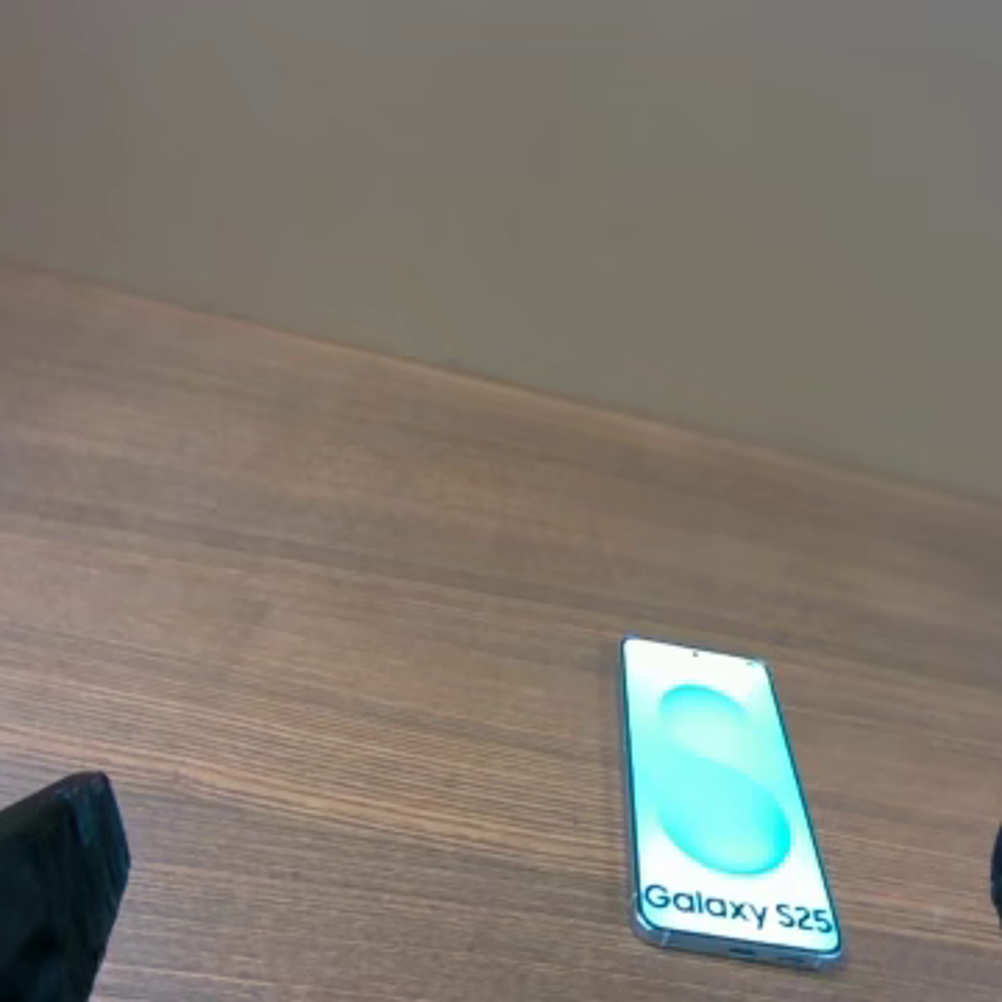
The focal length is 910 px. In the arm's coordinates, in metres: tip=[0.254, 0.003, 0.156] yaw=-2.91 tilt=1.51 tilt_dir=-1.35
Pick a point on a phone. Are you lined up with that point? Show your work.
Phone: pixel (730, 892)
Where the gripper would land if it went straight down: below the image
Error right in the image ≈ 0.098 m
Error up in the image ≈ 0.131 m
Image right, in the arm's axes = (cos(yaw), sin(yaw)) = (cos(-2.91), sin(-2.91)) = (-0.973, -0.230)
Image up, in the arm's axes = (-sin(yaw), cos(yaw)) = (0.230, -0.973)
Move = error right × image right + error up × image up = 0.098 × (-0.973, -0.230) + 0.131 × (0.230, -0.973) = (-0.065, -0.150) m
Target = tip + move = (0.254, 0.003) + (-0.065, -0.150) = (0.189, -0.147) m
Distance to move = √((-0.065)² + (-0.150)²) = 0.163 m
Lined up (within 0.02 m)? 0.163 ≥ 0.02, so no
